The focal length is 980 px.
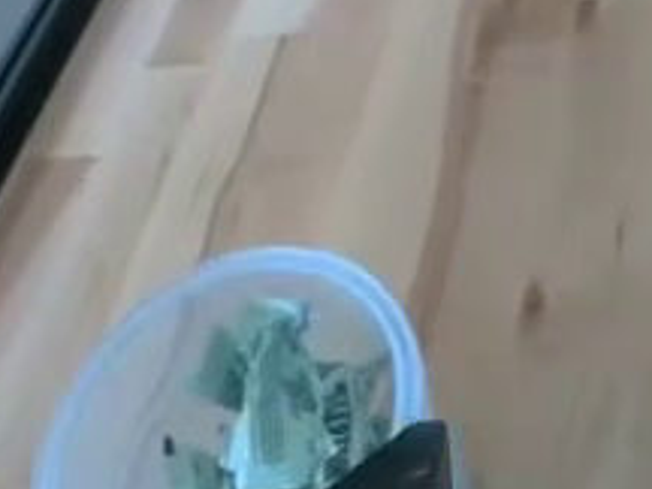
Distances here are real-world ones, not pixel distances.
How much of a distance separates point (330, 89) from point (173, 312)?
18.8cm

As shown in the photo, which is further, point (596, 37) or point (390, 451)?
point (596, 37)

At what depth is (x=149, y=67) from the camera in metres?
0.511

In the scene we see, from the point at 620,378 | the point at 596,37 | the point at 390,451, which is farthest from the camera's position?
the point at 596,37

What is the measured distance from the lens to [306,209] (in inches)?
16.05

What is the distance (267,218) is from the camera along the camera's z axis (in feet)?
1.356

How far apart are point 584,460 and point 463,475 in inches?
1.54

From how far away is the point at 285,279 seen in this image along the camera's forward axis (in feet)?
0.904

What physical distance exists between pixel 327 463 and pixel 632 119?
0.185m

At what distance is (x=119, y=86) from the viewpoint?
1.676 feet

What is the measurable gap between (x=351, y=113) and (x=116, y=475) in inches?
7.89

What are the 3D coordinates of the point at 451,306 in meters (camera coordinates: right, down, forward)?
(0.045, 0.022, 0.347)

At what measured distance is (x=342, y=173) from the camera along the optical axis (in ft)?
1.347

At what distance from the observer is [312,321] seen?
28.1 centimetres

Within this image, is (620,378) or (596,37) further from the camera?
(596,37)

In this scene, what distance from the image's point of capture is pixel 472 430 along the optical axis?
31.5 centimetres

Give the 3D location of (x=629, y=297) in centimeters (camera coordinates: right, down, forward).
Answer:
(10.2, 1.8, 31.7)

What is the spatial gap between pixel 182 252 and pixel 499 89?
0.147 meters

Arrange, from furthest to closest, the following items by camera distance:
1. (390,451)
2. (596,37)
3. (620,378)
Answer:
(596,37)
(620,378)
(390,451)

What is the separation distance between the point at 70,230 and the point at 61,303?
0.040m

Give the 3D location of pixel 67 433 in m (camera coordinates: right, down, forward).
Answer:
(-0.067, 0.050, 0.275)

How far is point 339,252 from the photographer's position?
386 mm
